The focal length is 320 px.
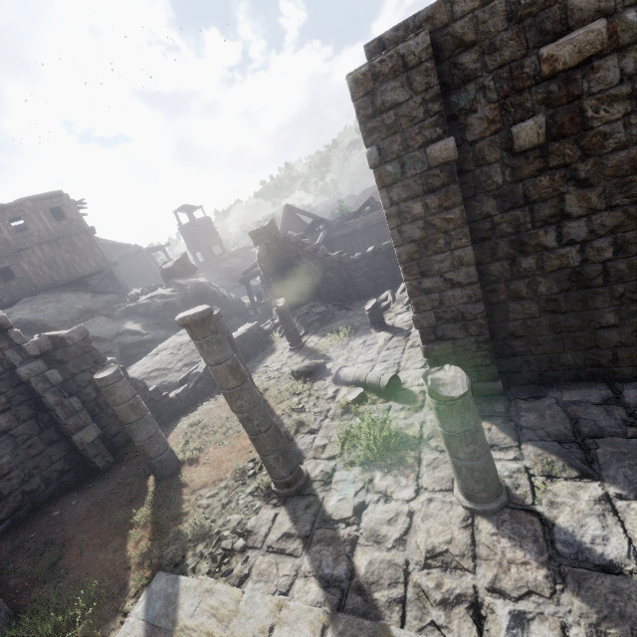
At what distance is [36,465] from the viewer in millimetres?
7664

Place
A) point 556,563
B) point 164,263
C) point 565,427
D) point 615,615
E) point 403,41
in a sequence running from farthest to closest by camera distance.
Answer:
point 164,263, point 565,427, point 403,41, point 556,563, point 615,615

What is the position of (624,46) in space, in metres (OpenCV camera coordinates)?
(4.08, -3.63, 4.25)

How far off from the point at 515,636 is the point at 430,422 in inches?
139

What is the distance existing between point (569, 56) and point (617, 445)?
564 cm

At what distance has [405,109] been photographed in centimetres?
504

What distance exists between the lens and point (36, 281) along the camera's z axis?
21938 mm

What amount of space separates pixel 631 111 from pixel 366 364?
25.0 ft

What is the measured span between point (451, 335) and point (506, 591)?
13.1 ft

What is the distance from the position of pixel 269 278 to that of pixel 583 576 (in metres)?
16.4

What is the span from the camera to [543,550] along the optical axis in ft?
12.8

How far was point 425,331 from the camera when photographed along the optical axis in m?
6.63

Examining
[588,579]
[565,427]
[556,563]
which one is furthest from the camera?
[565,427]

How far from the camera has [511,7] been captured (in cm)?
445

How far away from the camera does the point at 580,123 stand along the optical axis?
4691mm

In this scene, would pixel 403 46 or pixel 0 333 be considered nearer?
pixel 403 46

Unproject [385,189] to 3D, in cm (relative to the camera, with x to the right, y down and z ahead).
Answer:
(119, -229, 566)

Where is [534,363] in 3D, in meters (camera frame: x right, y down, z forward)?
(4.36, 0.91, 6.42)

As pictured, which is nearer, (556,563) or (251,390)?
(556,563)

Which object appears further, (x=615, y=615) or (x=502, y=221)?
(x=502, y=221)

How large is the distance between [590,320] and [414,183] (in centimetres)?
400

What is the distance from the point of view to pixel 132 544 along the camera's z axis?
5.92 metres

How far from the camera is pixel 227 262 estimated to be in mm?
40062
